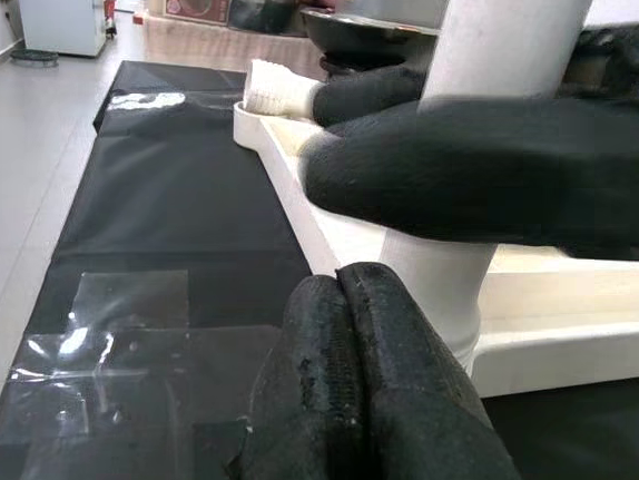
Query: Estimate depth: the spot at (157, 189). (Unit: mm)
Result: 332 millimeters
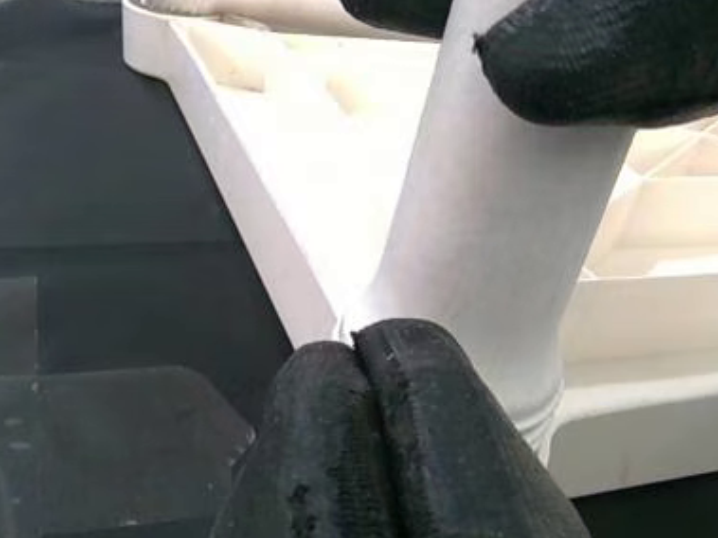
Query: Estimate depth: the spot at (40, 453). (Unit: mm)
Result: 186 millimeters
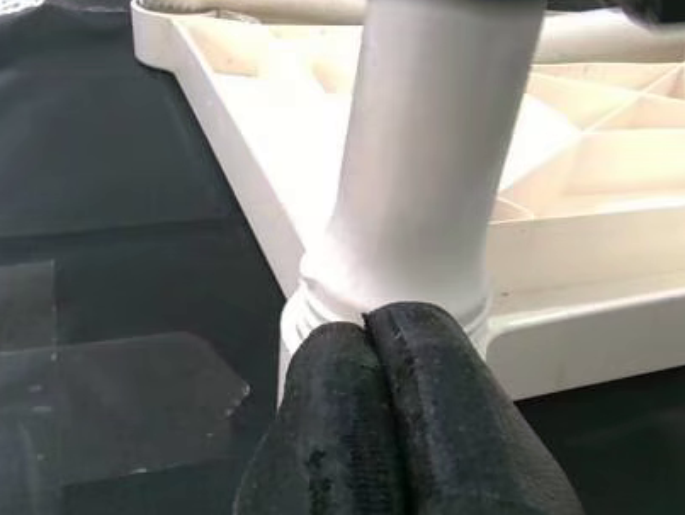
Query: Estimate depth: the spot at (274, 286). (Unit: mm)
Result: 256 millimeters
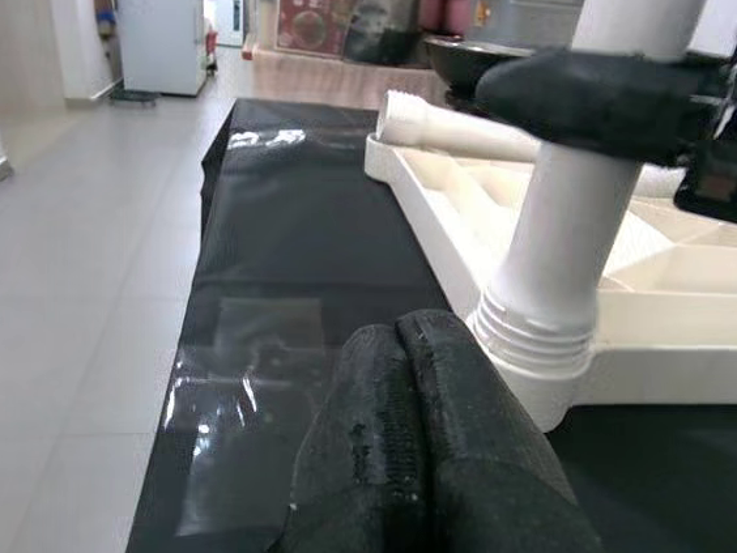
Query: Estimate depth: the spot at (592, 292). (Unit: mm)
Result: 196 millimeters
